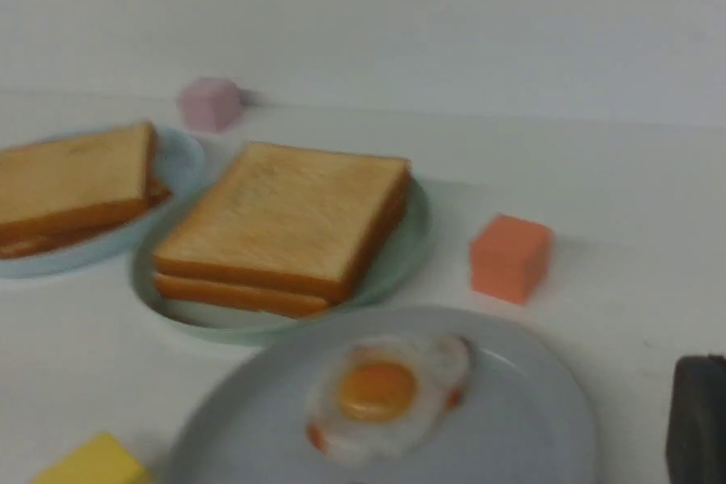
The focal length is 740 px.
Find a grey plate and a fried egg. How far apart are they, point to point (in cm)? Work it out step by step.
Grey plate: at (504, 458), depth ≈ 33.3 cm
Fried egg: at (381, 397), depth ≈ 35.3 cm
Gap in the image plane ≈ 6.1 cm
Depth gap = 35.3 - 33.3 = 2.0 cm
Straight-line distance = √(gap in the image plane² + depth gap²) = √(6.1² + 2.0²) = 6.4 cm
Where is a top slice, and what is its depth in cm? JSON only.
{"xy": [63, 185], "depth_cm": 50.3}
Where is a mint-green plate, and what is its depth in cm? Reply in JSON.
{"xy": [229, 326], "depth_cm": 42.3}
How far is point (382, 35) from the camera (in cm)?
60.3
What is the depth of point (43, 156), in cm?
54.0
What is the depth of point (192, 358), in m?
0.407
